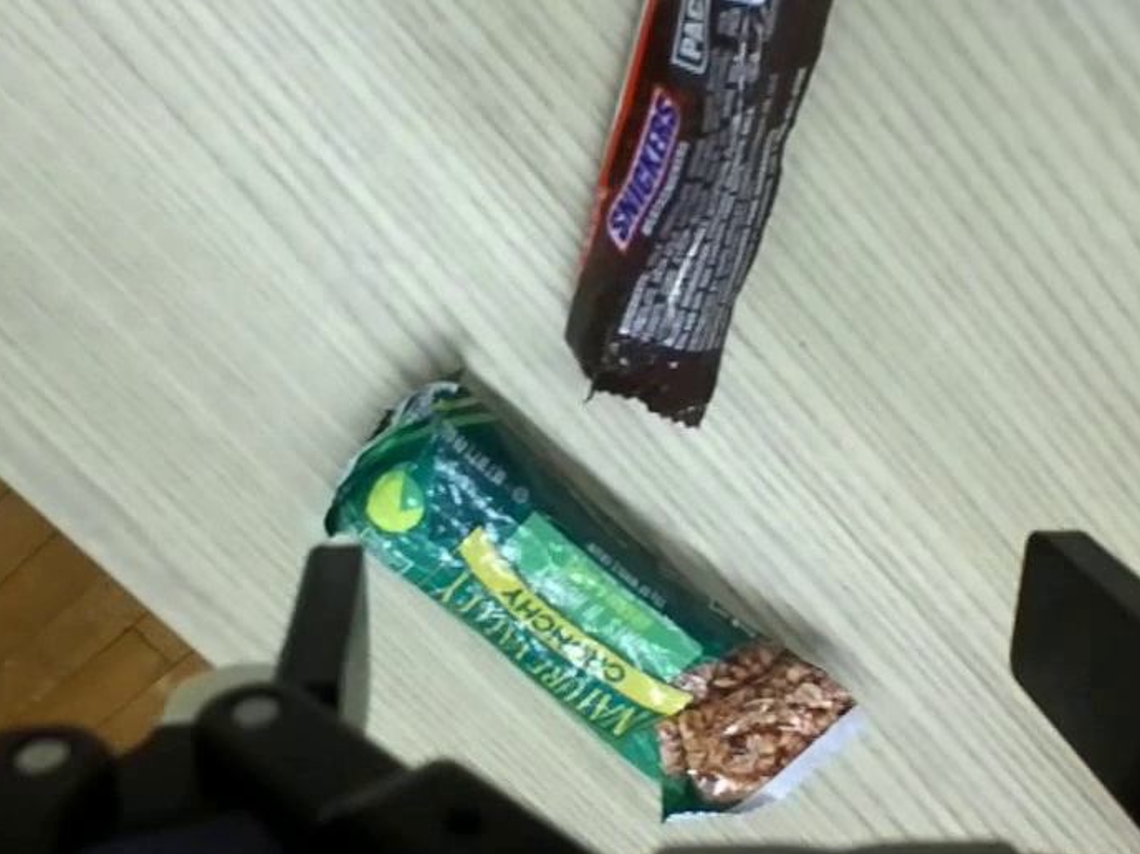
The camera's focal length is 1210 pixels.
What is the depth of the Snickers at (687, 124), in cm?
24.6
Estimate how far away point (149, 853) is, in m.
0.10
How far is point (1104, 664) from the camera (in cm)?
13.7
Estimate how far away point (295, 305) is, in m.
0.28
